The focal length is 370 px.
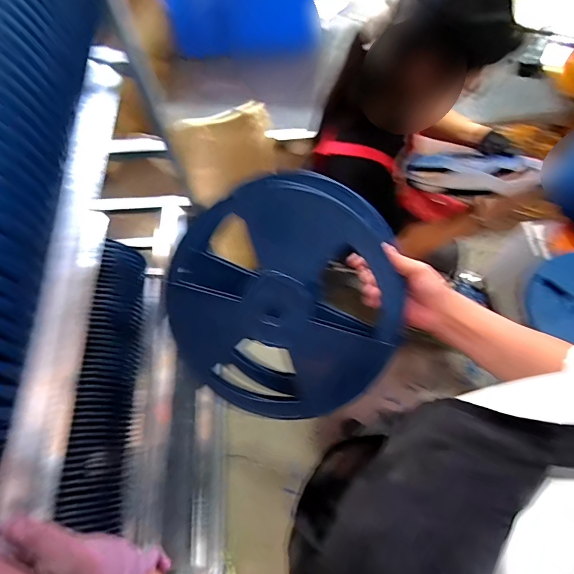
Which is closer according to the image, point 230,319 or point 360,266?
point 360,266

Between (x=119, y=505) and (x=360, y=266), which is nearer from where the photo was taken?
(x=360, y=266)

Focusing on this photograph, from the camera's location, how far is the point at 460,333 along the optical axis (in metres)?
0.446

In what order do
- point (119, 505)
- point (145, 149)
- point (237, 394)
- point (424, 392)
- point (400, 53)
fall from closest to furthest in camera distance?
point (237, 394) → point (400, 53) → point (145, 149) → point (119, 505) → point (424, 392)

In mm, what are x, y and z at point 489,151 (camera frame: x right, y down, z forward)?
(491, -330, 886)

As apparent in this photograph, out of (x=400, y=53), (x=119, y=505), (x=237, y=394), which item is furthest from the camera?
(x=119, y=505)

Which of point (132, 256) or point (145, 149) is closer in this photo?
point (145, 149)

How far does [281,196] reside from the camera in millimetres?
462

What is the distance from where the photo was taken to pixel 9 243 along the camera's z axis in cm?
44.7

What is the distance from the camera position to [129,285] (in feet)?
3.643

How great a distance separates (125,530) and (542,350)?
108.1 cm

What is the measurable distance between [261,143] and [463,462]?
1121 mm

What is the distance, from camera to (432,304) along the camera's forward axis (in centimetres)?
45.3

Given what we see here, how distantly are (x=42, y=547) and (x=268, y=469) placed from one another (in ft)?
3.496

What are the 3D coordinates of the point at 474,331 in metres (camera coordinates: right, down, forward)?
(0.228, 0.054, 0.442)

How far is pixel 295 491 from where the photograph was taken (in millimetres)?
1205

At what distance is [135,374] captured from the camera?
1074 mm

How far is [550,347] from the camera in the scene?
1.377 feet

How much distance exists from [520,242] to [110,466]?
57.10 inches

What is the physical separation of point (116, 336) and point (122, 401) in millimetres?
181

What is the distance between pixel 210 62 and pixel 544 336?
1.429m

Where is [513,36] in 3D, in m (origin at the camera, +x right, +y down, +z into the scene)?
(0.356, -0.393, 0.575)

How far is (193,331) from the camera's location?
54.4 cm
